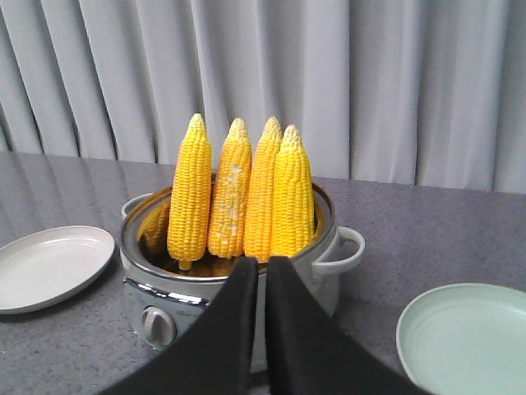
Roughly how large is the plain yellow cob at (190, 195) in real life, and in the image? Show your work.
True size ~ 19.5 cm
Endpoints: (184, 269), (198, 113)
Apparent size = sqrt((198 - 184)**2 + (269 - 113)**2) = 157 px
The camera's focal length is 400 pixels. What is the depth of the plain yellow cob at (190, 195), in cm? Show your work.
Depth = focal length * true size / apparent size = 400 * 19.5 / 157 = 49.7 cm
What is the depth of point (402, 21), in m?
0.674
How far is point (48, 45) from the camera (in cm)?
95.0
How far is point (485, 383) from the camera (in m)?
0.378
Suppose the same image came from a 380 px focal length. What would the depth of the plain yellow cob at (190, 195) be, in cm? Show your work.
Depth = focal length * true size / apparent size = 380 * 19.5 / 157 = 47.2 cm
